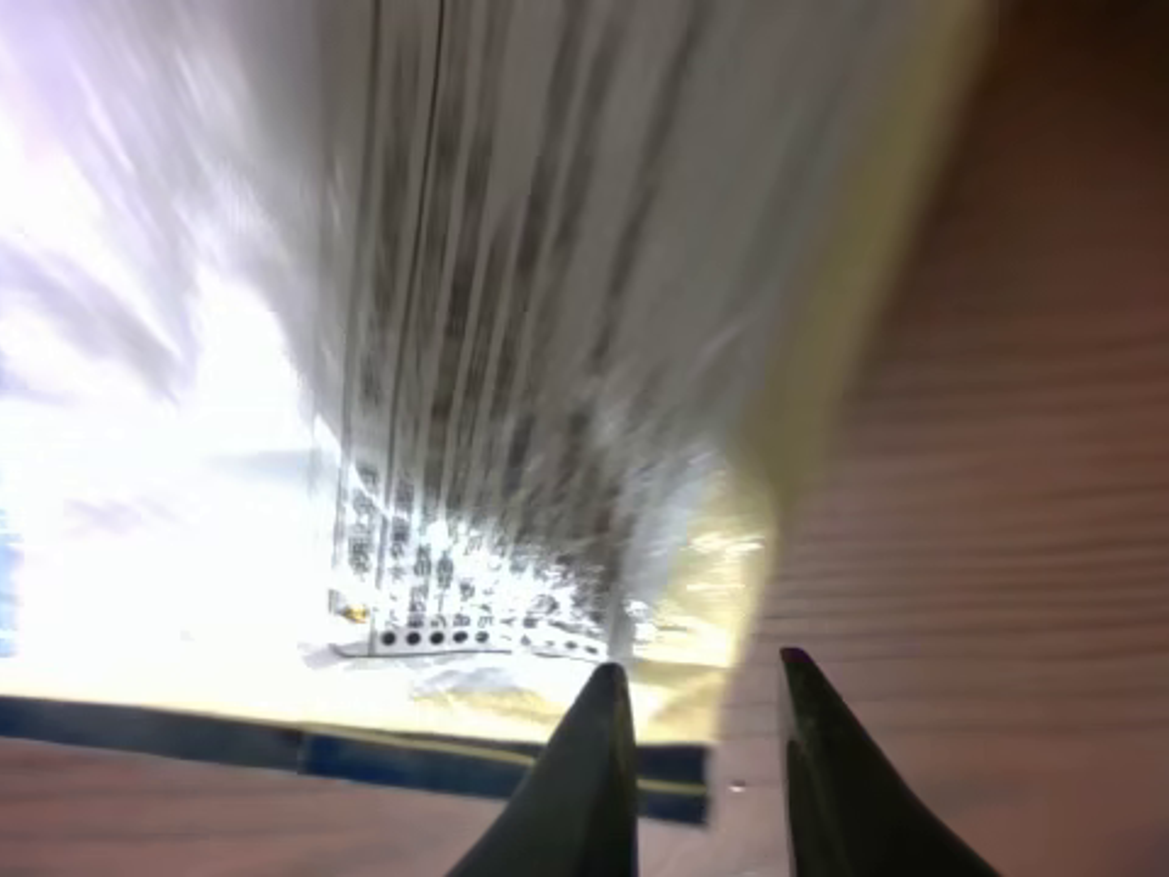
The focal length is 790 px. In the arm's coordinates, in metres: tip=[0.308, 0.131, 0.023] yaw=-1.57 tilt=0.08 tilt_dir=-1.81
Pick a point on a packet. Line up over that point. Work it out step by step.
Packet: at (395, 366)
Going straight down, the gripper lands at: (662, 560)
Error right in the picture ~ -0.036 m
Error up in the picture ~ 0.035 m
Picture right, in the arm's axes = (cos(yaw), sin(yaw)) = (cos(-1.57), sin(-1.57)) = (0.001, -1.000)
Picture up, in the arm's axes = (-sin(yaw), cos(yaw)) = (1.000, 0.001)
Move = error right * picture right + error up * picture up = -0.036 * (0.001, -1.000) + 0.035 * (1.000, 0.001) = (0.035, 0.036) m
New position = tip + move = (0.308, 0.131) + (0.035, 0.036) = (0.343, 0.167) m
Length of the move = sqrt(0.035**2 + 0.036**2) = 0.050 m
Already lined up (within 0.02 m)? 0.050 >= 0.02, so no
